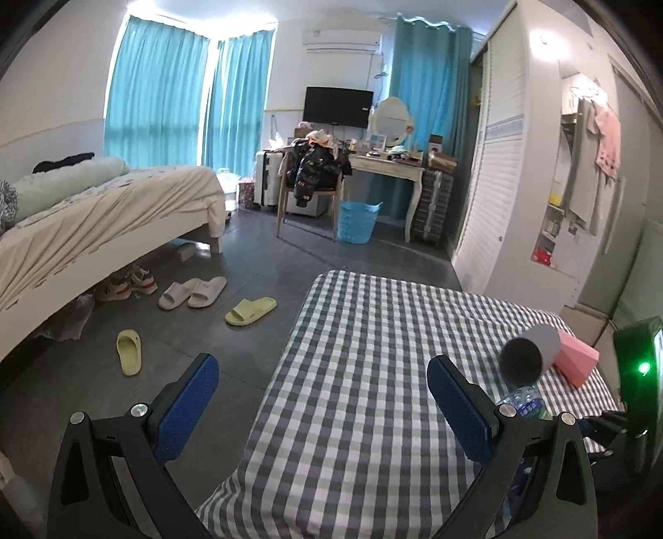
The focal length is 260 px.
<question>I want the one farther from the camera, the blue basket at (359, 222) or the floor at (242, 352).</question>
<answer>The blue basket.</answer>
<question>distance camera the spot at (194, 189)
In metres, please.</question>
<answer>1.242 metres.</answer>
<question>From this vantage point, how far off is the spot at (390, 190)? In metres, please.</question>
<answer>2.485 metres.</answer>
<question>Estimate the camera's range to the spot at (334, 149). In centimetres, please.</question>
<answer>156.5 centimetres.</answer>
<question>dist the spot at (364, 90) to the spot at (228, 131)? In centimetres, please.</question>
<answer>187.3 centimetres.</answer>
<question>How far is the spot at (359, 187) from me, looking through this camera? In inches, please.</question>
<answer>101.6 inches.</answer>
